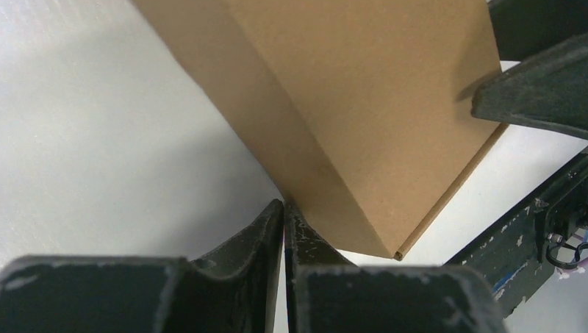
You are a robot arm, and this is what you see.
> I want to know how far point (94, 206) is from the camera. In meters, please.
0.111
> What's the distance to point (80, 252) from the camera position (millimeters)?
112
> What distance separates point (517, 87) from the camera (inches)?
4.1
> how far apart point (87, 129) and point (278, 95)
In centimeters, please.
6.8
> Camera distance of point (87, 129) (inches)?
4.1
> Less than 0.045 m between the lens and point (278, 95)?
Nope.
